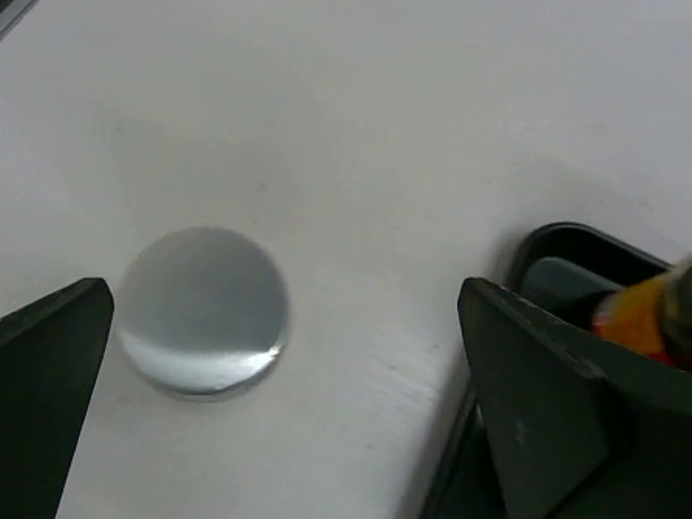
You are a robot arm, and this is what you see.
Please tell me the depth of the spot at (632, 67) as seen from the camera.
~18 inches

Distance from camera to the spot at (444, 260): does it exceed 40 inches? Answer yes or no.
no

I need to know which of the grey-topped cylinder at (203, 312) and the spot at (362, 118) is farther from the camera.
the spot at (362, 118)

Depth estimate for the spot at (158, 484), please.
~12 inches

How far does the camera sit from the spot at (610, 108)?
~17 inches

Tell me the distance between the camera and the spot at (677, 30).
~18 inches

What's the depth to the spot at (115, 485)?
~12 inches

